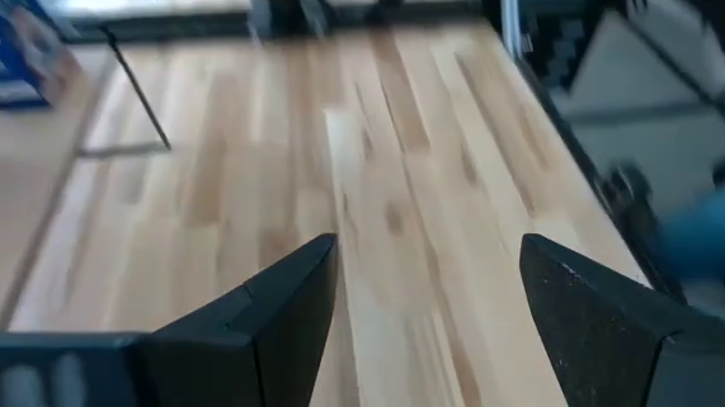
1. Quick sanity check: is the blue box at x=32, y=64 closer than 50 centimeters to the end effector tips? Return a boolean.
true
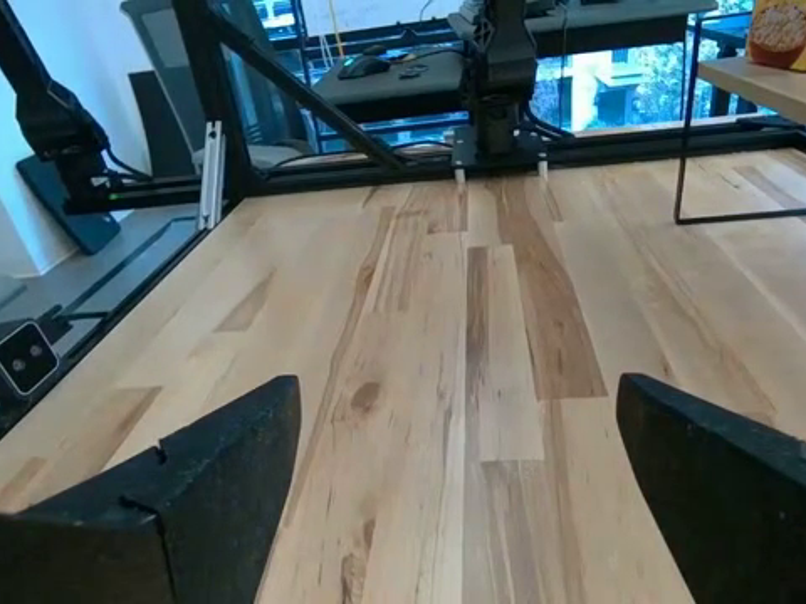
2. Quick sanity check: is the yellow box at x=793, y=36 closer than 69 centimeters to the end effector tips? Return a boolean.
true
